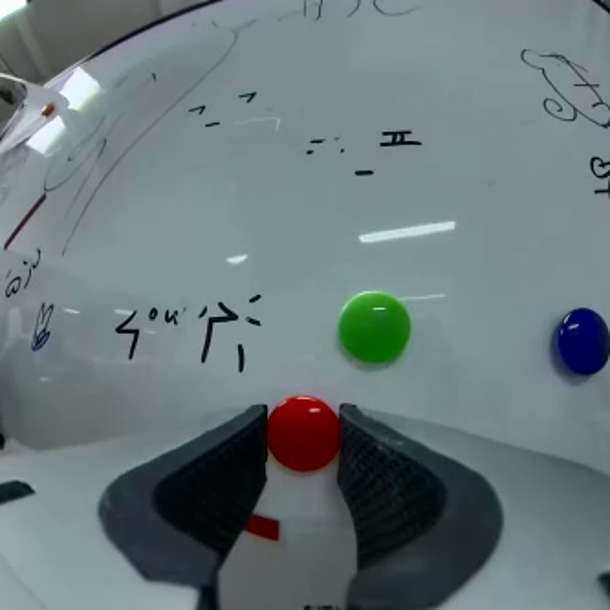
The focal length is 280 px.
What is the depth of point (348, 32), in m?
0.207
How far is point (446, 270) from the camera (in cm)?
11.8
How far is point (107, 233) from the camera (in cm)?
17.2
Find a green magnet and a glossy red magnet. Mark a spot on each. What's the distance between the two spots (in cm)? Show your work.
Green magnet: pixel (372, 328), depth ≈ 10.9 cm
Glossy red magnet: pixel (306, 431), depth ≈ 10.4 cm
Difference in the image plane ≈ 5.0 cm
Depth difference = 10.9 - 10.4 = 0.5 cm
Total distance = sqrt(difference in the image plane^2 + depth difference^2) = sqrt(5.0^2 + 0.5^2) = 5.0 cm
